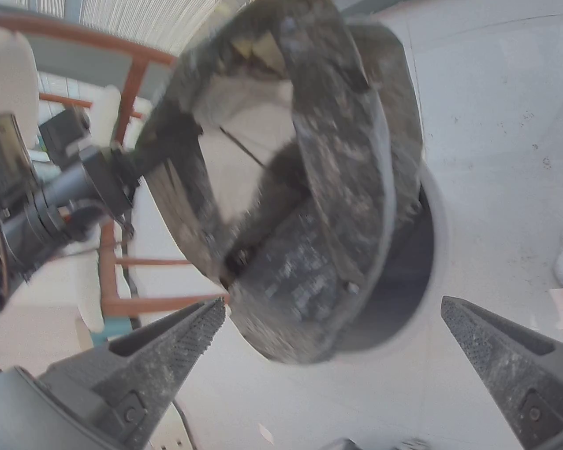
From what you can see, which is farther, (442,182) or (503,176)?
(442,182)

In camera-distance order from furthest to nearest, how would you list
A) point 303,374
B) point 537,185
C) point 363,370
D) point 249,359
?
point 249,359, point 303,374, point 363,370, point 537,185

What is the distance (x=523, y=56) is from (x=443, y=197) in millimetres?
292

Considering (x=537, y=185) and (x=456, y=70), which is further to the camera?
(x=456, y=70)

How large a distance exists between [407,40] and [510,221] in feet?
1.328

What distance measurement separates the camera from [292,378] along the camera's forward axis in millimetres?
590

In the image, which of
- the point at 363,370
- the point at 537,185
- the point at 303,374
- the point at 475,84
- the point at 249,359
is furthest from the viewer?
the point at 249,359

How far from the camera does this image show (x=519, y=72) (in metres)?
0.185

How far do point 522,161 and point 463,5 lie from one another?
0.340 meters

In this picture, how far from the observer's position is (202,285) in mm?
1039

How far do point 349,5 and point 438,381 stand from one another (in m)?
0.814

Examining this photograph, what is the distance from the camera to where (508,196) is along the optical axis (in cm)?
23.0

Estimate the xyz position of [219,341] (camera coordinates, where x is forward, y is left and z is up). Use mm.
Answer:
(878, 254, -457)

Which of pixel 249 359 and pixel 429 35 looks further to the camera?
pixel 249 359

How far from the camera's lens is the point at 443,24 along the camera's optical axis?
264 mm

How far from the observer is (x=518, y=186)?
0.218 m

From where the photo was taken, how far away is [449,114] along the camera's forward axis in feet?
0.941

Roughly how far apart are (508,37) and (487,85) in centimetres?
11.2

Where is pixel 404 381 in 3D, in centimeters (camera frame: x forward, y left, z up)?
(36.1, -21.8, -31.3)

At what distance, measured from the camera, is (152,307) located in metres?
0.346

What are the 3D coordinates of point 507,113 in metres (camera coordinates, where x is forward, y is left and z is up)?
(0.215, -0.342, 0.165)

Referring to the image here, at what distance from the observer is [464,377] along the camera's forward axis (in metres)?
0.278

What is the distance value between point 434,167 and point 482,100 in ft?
0.479
